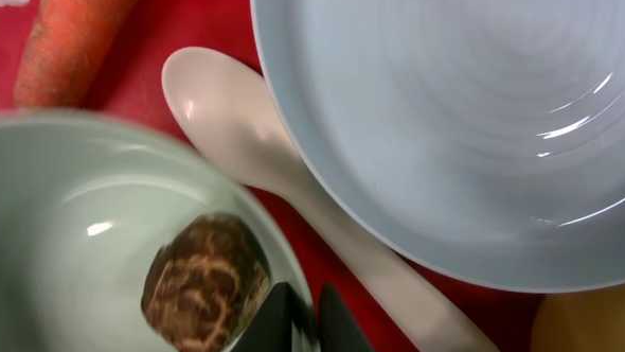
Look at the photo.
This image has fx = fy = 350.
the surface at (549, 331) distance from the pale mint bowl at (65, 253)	175 millimetres
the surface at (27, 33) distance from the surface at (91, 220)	68 millimetres
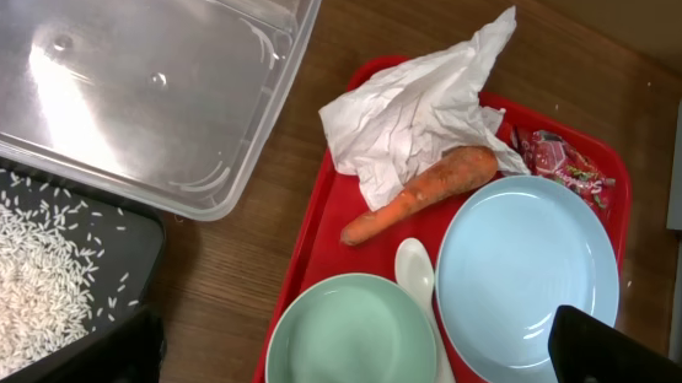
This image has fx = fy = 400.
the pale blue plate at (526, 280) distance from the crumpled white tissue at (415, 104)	189 millimetres
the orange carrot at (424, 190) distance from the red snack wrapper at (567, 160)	165 millimetres
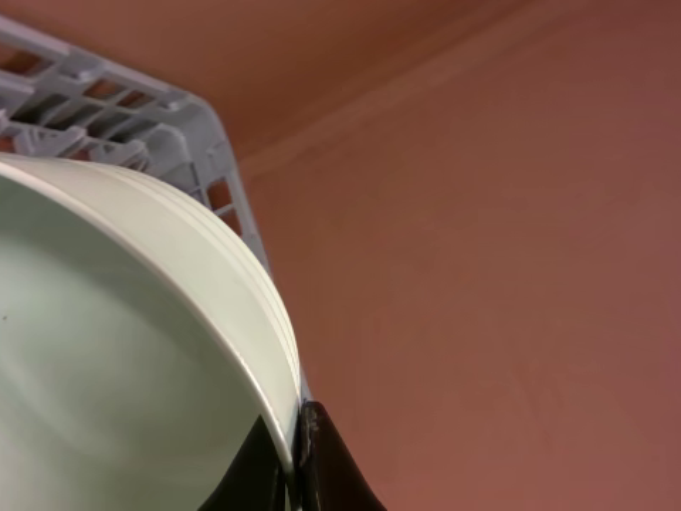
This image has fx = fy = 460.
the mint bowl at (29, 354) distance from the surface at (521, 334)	451 millimetres
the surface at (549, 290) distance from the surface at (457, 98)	221 millimetres
